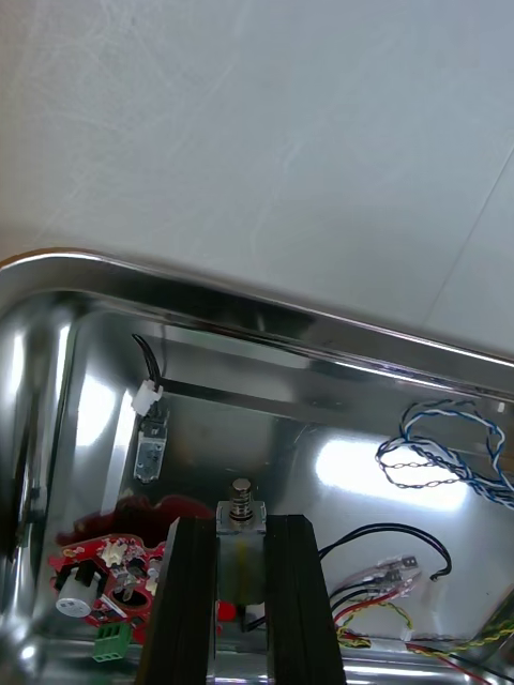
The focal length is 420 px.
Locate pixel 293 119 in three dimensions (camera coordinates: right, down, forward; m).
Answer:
(0.015, -0.067, 0.132)

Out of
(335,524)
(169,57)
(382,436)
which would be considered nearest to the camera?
(169,57)

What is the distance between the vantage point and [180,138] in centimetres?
13.2

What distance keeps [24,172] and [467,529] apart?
25.9 centimetres

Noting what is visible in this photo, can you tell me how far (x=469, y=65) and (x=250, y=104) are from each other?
69 mm

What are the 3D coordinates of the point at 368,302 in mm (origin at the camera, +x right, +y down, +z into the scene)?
(47, -11, 160)

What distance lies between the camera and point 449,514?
214 millimetres

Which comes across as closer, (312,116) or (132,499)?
(312,116)

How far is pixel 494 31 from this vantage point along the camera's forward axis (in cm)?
12.6

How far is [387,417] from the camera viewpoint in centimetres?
18.3

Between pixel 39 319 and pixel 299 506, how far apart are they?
14.4 centimetres

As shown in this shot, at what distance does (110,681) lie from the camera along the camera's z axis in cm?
23.2

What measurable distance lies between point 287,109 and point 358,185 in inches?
1.33

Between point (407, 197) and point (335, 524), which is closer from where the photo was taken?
point (407, 197)

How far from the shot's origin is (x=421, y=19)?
0.404 ft

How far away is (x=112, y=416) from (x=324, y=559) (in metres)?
0.137

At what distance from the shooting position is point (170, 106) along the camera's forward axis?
0.420 ft

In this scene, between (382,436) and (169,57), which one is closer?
(169,57)

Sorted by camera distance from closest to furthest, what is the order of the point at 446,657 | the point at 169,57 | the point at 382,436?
1. the point at 169,57
2. the point at 382,436
3. the point at 446,657

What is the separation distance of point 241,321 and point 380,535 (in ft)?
0.517

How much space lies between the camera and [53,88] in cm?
12.4

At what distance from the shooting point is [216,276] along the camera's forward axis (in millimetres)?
151

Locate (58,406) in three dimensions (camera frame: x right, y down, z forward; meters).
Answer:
(-0.074, 0.029, 0.165)
